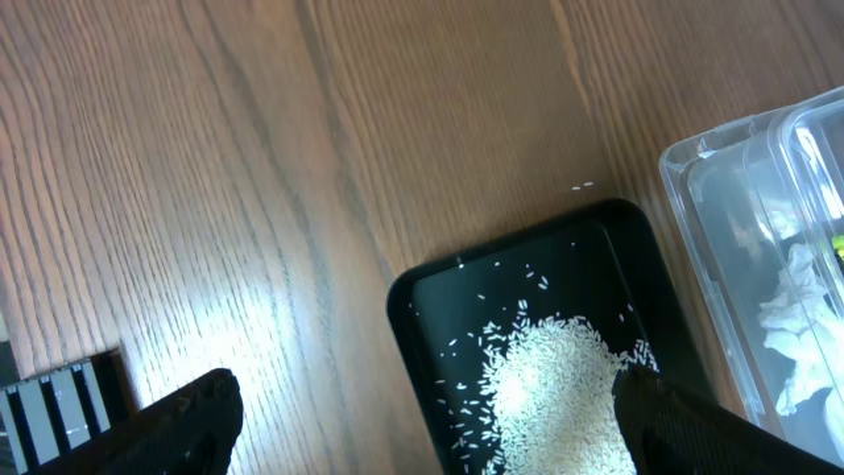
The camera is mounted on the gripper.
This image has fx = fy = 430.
From the hand's current position, the black tray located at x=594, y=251 is to the right.
